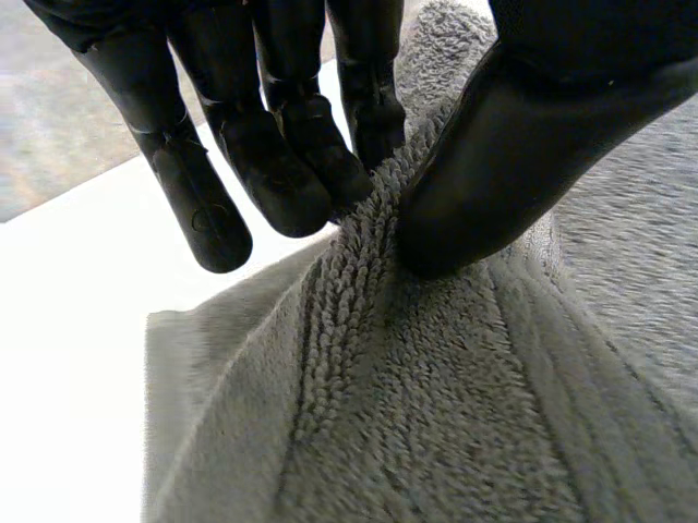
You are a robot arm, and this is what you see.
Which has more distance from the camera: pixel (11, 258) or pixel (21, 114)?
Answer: Pixel (21, 114).
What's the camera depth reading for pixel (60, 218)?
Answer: 420 mm.
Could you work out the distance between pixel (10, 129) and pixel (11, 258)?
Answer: 184 mm.
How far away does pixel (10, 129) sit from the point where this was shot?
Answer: 464 mm.
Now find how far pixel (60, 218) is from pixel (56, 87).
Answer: 156 mm.
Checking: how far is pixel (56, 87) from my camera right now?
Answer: 461 mm.
